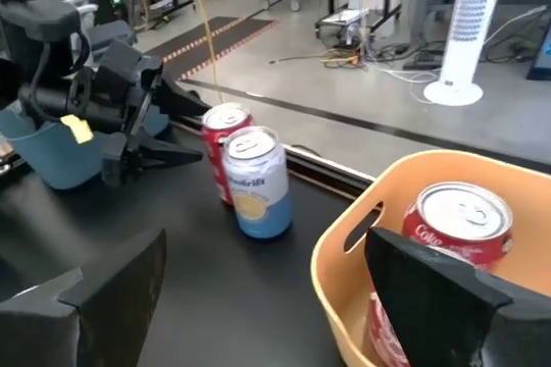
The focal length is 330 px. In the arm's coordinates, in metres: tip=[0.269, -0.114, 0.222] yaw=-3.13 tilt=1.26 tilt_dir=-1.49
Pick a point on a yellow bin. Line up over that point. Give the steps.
Yellow bin: at (526, 187)
Spot straight below the gripper: below the picture
Gap right in the picture ≈ 0.189 m
Gap up in the picture ≈ 0.120 m
Picture right, in the arm's axes = (cos(yaw), sin(yaw)) = (cos(-3.13), sin(-3.13)) = (-1.000, -0.012)
Picture up, in the arm's axes = (-sin(yaw), cos(yaw)) = (0.012, -1.000)
Move = gap right × picture right + gap up × picture up = 0.189 × (-1.000, -0.012) + 0.120 × (0.012, -1.000) = (-0.188, -0.122) m
Goal = tip + move = (0.269, -0.114) + (-0.188, -0.122) = (0.081, -0.236) m
Distance to move = √((-0.188)² + (-0.122)²) = 0.224 m
Lined up before moving (within 0.02 m)? 0.224 ≥ 0.02, so no
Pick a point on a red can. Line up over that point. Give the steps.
Red can: at (459, 217)
Spot straight below the gripper: below the picture
Gap right in the picture ≈ 0.122 m
Gap up in the picture ≈ 0.085 m
Picture right, in the arm's axes = (cos(yaw), sin(yaw)) = (cos(-3.13), sin(-3.13)) = (-1.000, -0.012)
Picture up, in the arm's axes = (-sin(yaw), cos(yaw)) = (0.012, -1.000)
Move = gap right × picture right + gap up × picture up = 0.122 × (-1.000, -0.012) + 0.085 × (0.012, -1.000) = (-0.121, -0.086) m
Goal = tip + move = (0.269, -0.114) + (-0.121, -0.086) = (0.148, -0.200) m
Distance to move = √((-0.121)² + (-0.086)²) = 0.148 m
Lined up before moving (within 0.02 m)? 0.148 ≥ 0.02, so no
